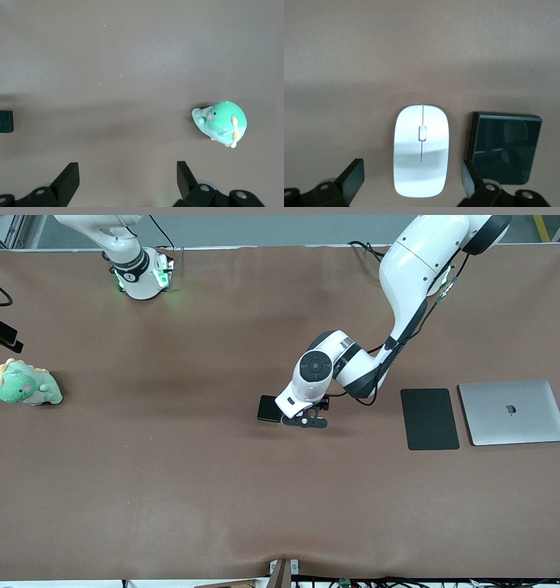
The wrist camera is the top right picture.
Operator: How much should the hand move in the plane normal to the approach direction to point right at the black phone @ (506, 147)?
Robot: Right by 10.3 cm and up by 1.3 cm.
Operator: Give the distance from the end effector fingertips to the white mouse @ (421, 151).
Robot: 1.9 cm.
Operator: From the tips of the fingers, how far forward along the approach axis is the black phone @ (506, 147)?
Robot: 2.3 cm.
